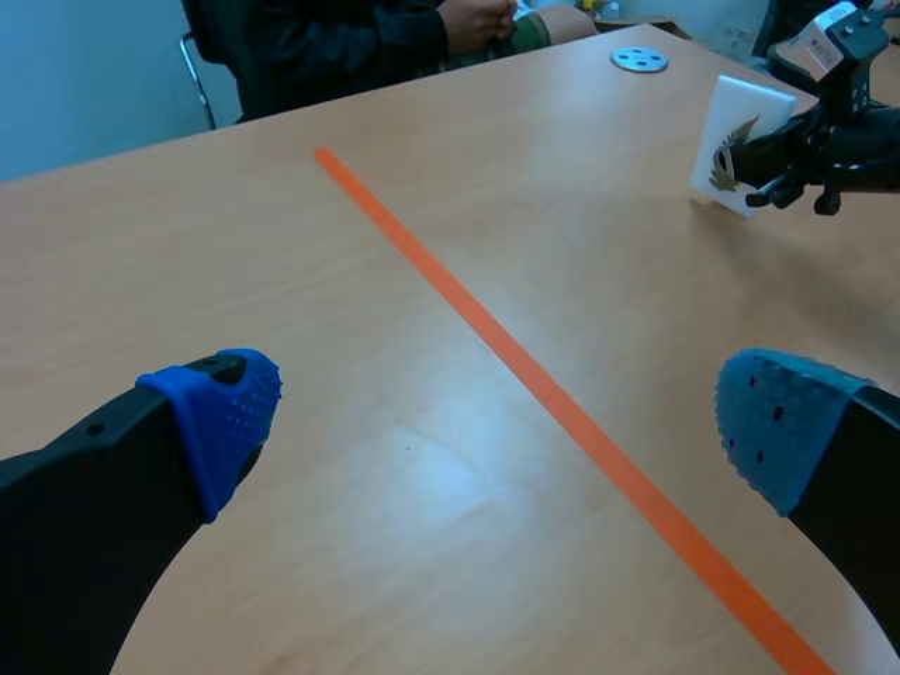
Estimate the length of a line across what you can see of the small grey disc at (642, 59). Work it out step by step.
True size ≈ 7.2 cm
Opposite edges: (611, 59), (667, 59)
Size in pixels = 667 - 611 = 56 px
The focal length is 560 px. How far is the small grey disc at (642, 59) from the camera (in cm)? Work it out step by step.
Depth = focal length × true size / size in pixels = 560 × 7.2 / 56 = 72.0 cm
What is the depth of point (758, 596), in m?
0.28
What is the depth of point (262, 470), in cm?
31.9
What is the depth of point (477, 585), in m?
0.28
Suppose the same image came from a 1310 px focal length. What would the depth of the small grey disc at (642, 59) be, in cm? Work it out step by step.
Depth = focal length × true size / size in pixels = 1310 × 7.2 / 56 = 168.4 cm
